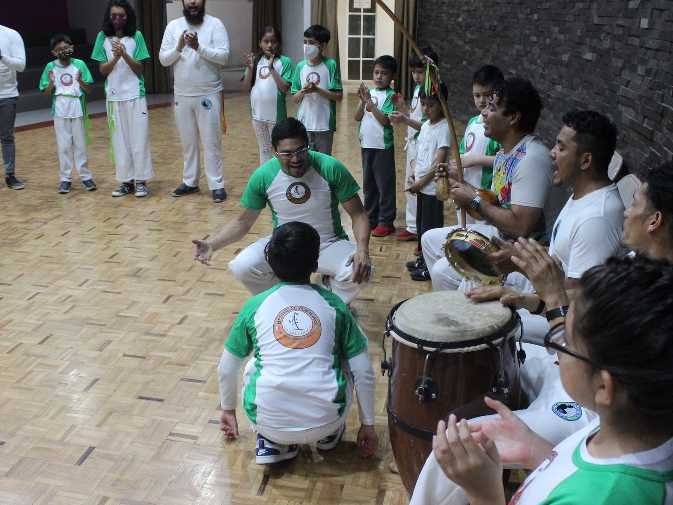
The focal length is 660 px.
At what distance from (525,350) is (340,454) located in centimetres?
78

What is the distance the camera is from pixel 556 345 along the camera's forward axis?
1.14 metres

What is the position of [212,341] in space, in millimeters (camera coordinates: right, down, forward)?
(-616, 441, 3272)

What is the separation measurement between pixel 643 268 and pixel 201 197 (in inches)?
201

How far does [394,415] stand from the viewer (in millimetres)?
2097

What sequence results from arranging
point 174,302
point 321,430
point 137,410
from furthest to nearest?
point 174,302, point 137,410, point 321,430

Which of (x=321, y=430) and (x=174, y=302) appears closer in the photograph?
(x=321, y=430)

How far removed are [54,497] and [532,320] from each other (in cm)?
178

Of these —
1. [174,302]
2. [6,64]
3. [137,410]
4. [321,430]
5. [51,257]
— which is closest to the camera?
[321,430]

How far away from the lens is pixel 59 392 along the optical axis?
2825 mm

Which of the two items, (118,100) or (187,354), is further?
(118,100)

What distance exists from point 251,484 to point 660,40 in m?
2.71

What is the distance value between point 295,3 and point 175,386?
38.3 ft

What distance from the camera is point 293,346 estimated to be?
2246mm

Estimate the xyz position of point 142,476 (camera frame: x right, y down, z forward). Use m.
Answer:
(-0.69, 0.79, 2.32)

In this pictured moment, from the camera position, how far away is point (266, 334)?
228cm

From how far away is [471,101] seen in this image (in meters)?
8.88

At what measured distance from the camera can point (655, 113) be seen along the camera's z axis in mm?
3137

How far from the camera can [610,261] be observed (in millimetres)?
1132

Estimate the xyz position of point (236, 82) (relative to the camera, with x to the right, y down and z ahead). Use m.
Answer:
(-2.14, -3.64, 14.03)

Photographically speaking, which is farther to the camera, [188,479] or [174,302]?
[174,302]

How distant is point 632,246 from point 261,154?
4137 mm

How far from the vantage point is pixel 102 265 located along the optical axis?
166 inches
